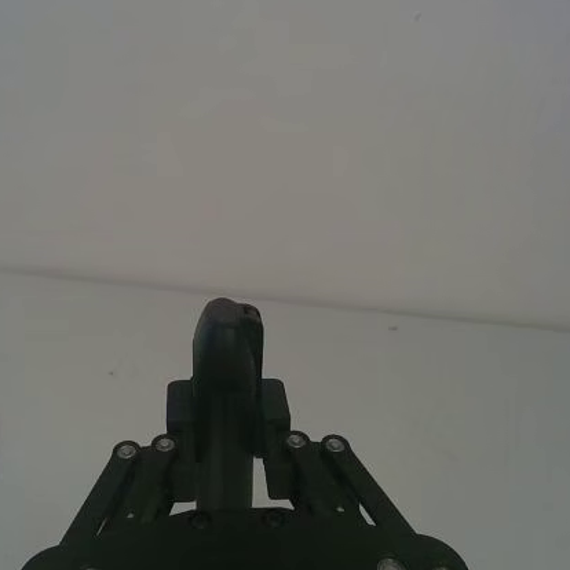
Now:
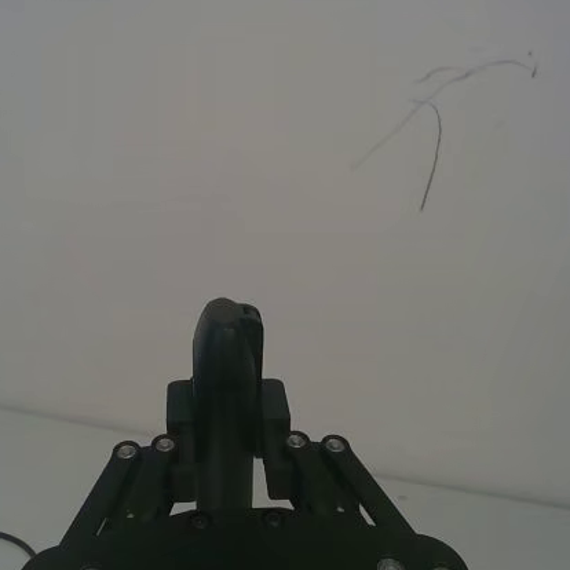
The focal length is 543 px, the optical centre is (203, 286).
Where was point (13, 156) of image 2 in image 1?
out of view
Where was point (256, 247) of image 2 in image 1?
[236, 34]
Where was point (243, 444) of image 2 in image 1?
on the gripper
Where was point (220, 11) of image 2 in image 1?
out of view
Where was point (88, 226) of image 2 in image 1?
[25, 19]
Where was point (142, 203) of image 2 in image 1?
out of view
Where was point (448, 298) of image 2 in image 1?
[465, 89]
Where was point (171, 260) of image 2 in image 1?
[131, 59]
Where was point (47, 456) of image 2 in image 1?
[2, 299]
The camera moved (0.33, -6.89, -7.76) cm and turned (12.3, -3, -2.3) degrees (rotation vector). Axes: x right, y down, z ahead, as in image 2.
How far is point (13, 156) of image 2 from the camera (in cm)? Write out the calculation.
Same point in image 1: out of view, so can't triangulate
Estimated depth ~ 60.8 cm
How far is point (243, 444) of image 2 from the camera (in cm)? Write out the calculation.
Same point in image 1: it moves with the camera, so can't triangulate
Estimated depth ~ 15.2 cm
